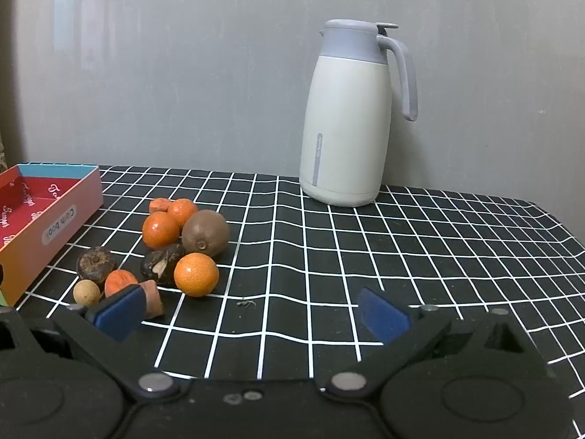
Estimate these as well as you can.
The segment joining the box at pixel (x=25, y=212) and the white thermos jug at pixel (x=347, y=115) has a length of 49.0 centimeters.
The span of the orange at pixel (x=196, y=274) from edge to edge is 3.8 centimeters.
